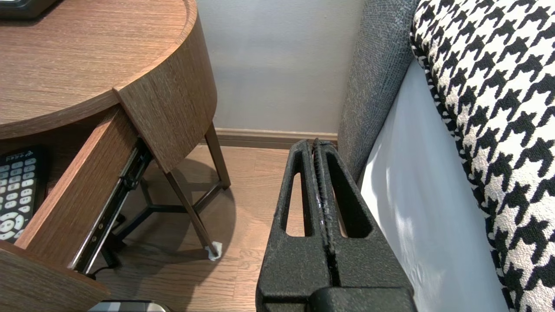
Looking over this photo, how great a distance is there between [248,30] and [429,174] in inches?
20.45

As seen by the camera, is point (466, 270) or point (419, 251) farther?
point (419, 251)

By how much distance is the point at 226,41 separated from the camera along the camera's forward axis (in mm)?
663

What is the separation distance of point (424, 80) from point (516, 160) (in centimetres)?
15.1

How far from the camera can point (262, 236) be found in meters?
0.76

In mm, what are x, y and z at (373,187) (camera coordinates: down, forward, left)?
(49, 443, -151)

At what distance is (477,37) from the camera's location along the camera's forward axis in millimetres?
176

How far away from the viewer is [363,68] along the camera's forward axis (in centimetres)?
44.8

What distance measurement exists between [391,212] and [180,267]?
22.80 inches

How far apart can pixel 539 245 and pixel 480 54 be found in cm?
11.3

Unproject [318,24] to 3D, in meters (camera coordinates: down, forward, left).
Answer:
(-0.284, 0.595, -0.086)

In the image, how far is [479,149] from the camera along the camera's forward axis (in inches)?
7.02

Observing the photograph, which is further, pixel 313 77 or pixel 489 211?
pixel 313 77

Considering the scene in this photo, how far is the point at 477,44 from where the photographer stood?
0.573ft

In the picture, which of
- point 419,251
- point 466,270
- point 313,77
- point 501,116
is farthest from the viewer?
point 313,77

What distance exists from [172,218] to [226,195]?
16.6 centimetres

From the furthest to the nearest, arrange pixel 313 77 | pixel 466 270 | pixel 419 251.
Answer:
pixel 313 77 > pixel 419 251 > pixel 466 270

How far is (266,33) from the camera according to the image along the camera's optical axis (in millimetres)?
632

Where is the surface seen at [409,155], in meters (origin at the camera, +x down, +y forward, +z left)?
(-0.001, 0.308, -0.145)

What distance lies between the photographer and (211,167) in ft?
3.02

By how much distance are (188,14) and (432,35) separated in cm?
29.9

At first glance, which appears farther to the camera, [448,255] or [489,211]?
[448,255]

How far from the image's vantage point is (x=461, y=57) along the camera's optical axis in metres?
0.18
